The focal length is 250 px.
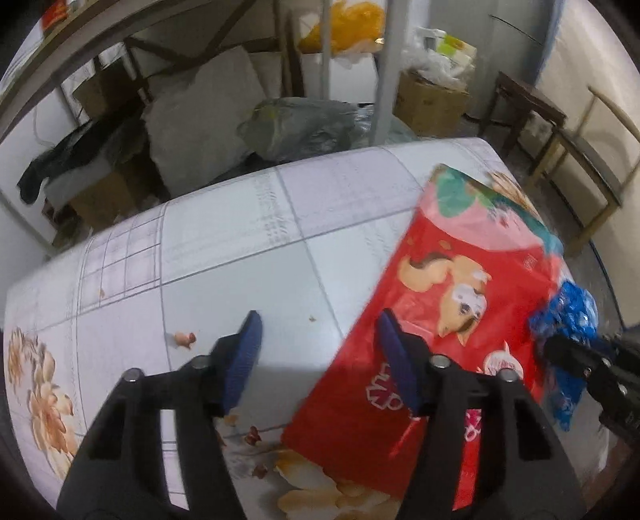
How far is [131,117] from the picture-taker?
1.671 ft

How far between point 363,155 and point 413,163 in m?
0.04

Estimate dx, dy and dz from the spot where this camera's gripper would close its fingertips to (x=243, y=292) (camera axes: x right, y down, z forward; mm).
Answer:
(-43, -14, 2)

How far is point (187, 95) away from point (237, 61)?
0.22 m

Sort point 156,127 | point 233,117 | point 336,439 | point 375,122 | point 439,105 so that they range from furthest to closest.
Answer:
point 439,105, point 233,117, point 156,127, point 375,122, point 336,439

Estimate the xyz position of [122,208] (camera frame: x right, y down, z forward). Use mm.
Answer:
(-639, -149, 587)

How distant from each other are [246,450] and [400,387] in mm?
82

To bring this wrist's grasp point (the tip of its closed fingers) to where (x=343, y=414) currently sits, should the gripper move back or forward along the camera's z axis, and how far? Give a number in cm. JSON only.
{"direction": "back", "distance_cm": 3.3}

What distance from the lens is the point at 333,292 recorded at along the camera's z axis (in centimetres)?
13.3

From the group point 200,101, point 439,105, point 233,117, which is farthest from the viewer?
point 439,105

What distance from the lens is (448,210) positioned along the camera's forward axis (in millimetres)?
152

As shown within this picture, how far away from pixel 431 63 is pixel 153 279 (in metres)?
1.26

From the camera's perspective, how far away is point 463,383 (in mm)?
61

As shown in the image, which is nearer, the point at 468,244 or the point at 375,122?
the point at 468,244

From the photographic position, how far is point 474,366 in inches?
4.01

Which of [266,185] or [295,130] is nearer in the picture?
[266,185]

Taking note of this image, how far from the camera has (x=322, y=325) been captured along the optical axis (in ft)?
0.41

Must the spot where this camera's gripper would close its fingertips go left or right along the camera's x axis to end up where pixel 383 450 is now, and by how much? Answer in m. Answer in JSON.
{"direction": "right", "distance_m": 0.029}

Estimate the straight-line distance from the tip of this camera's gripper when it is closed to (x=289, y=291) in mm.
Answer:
23

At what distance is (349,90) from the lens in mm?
1012

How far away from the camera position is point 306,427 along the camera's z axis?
9.6 centimetres

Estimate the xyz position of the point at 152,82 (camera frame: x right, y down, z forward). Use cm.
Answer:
(-62.5, -63.8, 57.1)

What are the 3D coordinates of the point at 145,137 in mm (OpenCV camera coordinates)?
(-536, -359, 542)

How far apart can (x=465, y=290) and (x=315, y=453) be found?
11.7 cm

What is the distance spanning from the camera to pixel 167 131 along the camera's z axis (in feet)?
1.89

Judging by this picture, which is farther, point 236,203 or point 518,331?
point 236,203

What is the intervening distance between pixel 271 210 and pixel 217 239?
4.2cm
